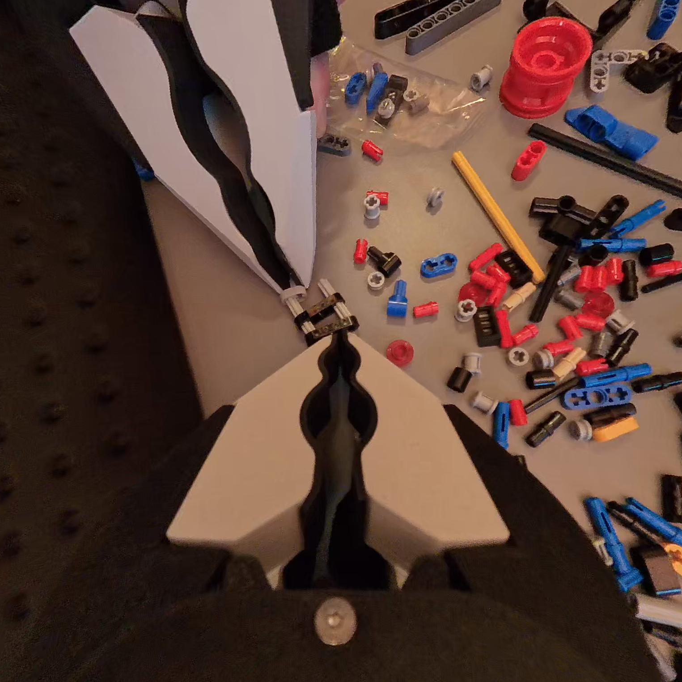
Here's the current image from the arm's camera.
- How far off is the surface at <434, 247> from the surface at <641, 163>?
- 9.6 cm
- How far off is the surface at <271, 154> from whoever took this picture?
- 12.7 cm
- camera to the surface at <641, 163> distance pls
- 16.5 cm
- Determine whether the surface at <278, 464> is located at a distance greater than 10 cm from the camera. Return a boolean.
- false
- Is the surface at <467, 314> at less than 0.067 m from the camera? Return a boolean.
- false
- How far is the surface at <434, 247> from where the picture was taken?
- 16.5 cm
